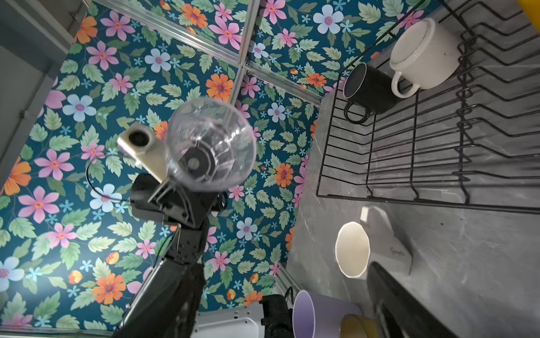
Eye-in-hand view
Prompt: A pointer held at the lilac tumbler should indicate the pale mug at x=424, y=57. Which way in the image does it aim horizontally, left or right?
Response: right

Prompt: To close the horizontal gap between the lilac tumbler and the gripper by moving only the gripper, should it be shifted left or right?
Response: right

